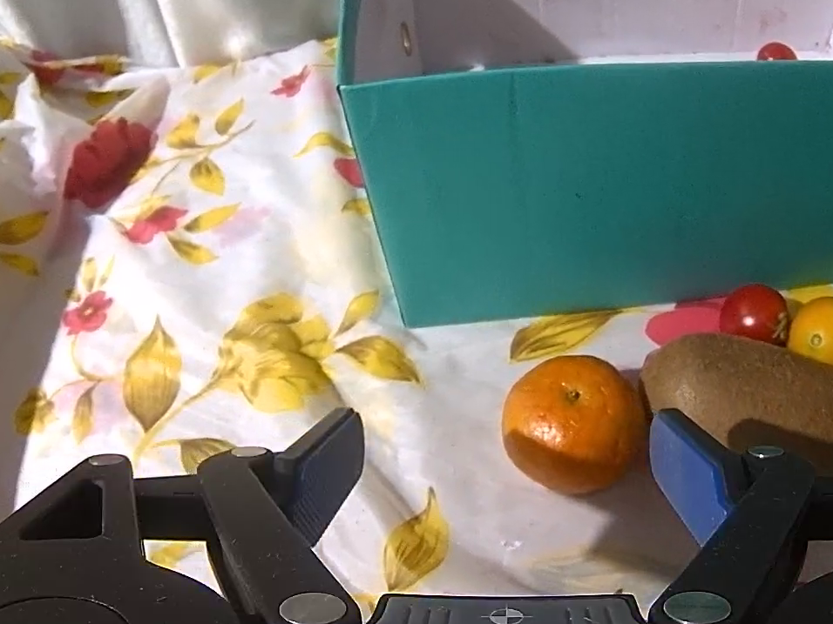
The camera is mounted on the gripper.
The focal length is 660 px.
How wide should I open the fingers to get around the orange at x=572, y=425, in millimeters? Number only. 44
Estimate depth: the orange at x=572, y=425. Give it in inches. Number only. 7.4
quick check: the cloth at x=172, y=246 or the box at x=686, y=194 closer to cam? box
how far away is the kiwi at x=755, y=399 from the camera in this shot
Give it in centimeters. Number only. 18.6
